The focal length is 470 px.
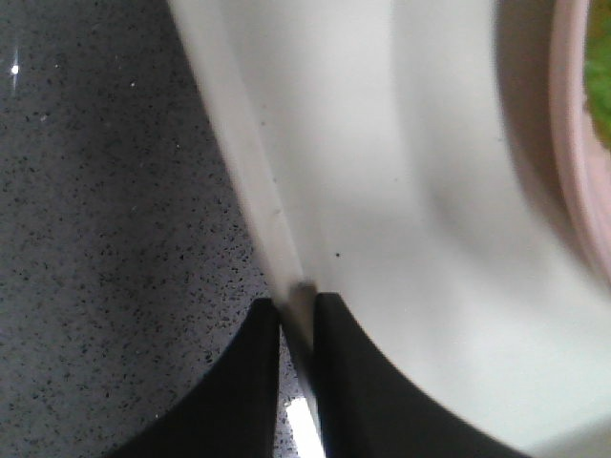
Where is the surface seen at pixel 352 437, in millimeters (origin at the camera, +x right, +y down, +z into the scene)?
(9, 35, 72)

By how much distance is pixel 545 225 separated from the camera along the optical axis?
0.451ft

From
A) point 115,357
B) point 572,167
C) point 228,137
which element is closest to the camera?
point 572,167

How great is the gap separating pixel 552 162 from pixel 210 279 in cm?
17.8

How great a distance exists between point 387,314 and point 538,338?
49mm

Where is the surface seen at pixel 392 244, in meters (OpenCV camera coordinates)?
(0.028, 0.011, 0.137)

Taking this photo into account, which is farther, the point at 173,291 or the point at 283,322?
the point at 173,291

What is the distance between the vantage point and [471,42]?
123mm

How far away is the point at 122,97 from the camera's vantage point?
256 millimetres

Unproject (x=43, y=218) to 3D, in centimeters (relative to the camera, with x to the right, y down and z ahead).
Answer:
(-13.4, 0.7, 25.1)

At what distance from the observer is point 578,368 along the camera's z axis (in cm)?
15.1

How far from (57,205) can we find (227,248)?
0.304 ft

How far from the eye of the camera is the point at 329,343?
0.314 feet

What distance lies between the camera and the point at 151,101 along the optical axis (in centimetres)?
25.7

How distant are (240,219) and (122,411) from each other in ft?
0.389

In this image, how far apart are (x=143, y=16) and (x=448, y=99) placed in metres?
0.196

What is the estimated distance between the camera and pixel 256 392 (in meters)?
0.074

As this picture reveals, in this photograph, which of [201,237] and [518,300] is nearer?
[518,300]

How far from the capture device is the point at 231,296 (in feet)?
0.838

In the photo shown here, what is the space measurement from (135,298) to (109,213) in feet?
0.156

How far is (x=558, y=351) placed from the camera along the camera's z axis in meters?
0.149

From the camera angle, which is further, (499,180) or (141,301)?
(141,301)

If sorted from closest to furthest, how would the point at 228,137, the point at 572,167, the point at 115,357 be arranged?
1. the point at 572,167
2. the point at 228,137
3. the point at 115,357
